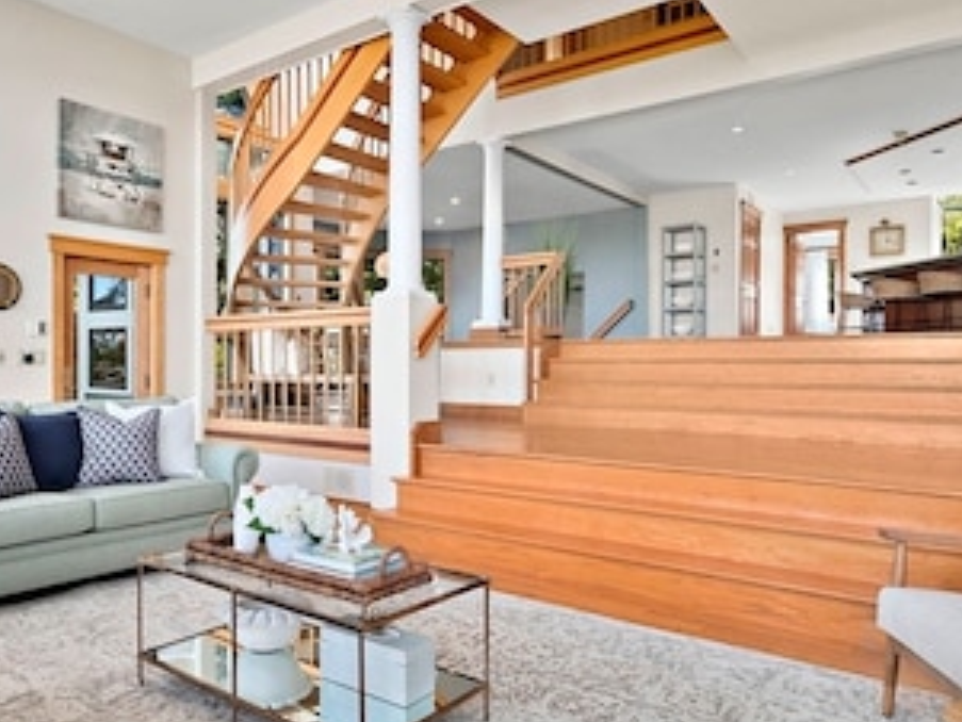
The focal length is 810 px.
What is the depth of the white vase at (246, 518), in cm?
266.7
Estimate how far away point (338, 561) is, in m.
2.414
